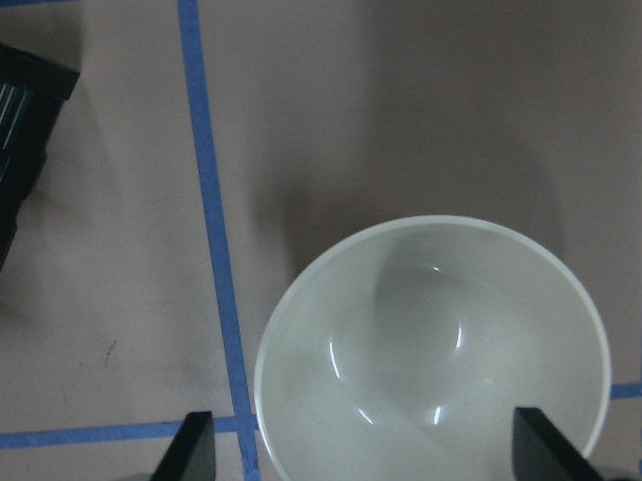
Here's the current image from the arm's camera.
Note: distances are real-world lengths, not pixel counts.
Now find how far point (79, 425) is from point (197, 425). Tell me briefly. 0.190 m or so.
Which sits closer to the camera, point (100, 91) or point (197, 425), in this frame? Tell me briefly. Looks like point (197, 425).
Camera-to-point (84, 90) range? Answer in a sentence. I'd estimate 0.246 m.
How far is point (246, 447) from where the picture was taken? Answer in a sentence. It's about 0.287 m away.
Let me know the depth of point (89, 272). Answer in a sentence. It's about 0.265 m away.
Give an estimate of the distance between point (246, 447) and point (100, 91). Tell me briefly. About 0.213 m apart.
